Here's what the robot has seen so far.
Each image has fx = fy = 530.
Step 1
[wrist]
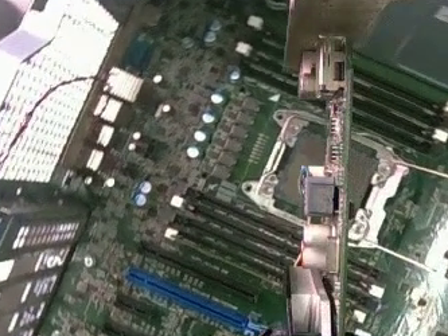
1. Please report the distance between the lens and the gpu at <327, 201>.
5.6 in
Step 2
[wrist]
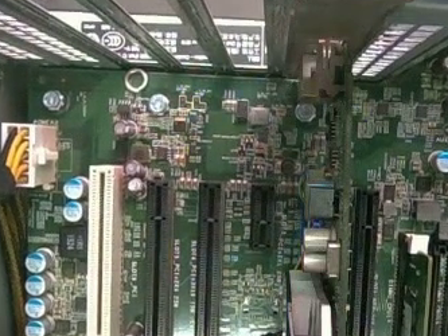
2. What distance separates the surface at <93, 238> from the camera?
8.2 in
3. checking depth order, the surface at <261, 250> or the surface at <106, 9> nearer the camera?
The surface at <106, 9>
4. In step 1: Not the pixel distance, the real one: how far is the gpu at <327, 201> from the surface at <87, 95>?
9.8 in
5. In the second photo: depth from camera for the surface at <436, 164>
7.8 in
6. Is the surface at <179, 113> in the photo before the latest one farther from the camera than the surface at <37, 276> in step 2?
Yes
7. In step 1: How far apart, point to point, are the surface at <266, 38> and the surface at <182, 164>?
4.2 in
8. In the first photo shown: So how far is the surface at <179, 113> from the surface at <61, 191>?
3.8 in
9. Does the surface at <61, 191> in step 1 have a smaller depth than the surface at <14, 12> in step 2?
No
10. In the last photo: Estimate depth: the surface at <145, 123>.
8.6 in
